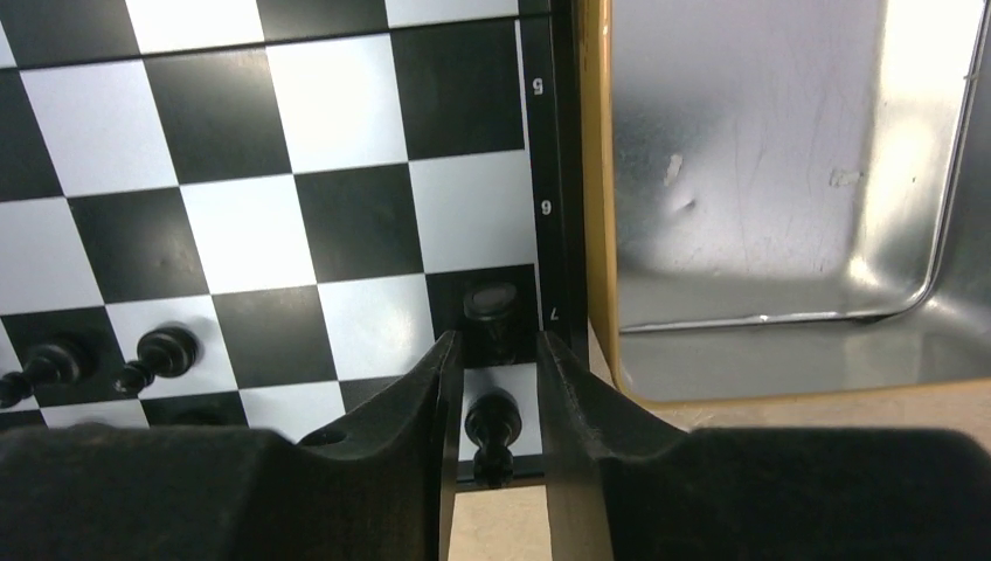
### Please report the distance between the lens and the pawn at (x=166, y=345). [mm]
146 mm

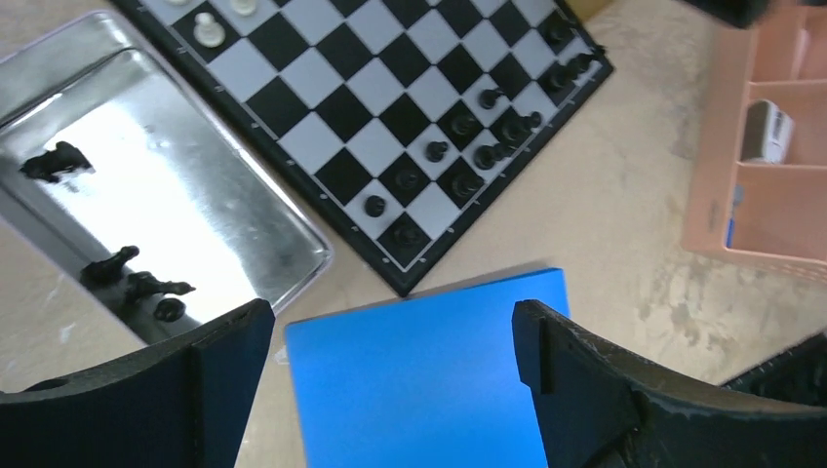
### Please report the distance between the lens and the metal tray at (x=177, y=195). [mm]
276 mm

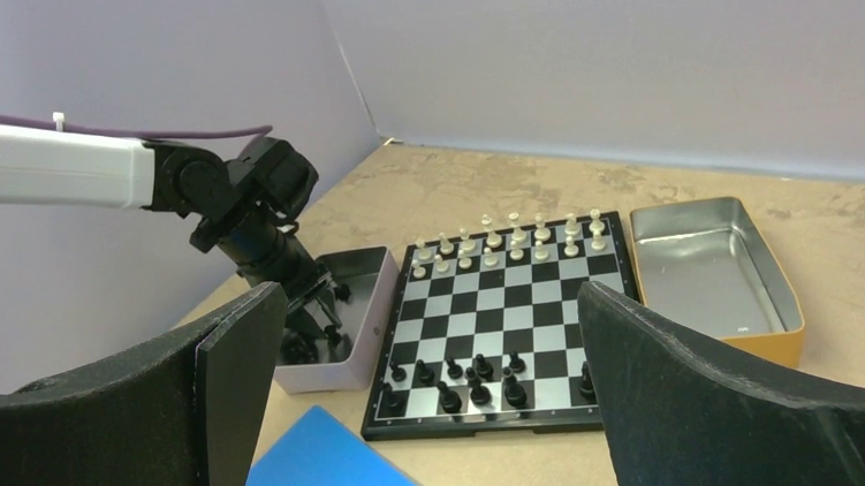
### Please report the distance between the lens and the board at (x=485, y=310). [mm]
560 mm

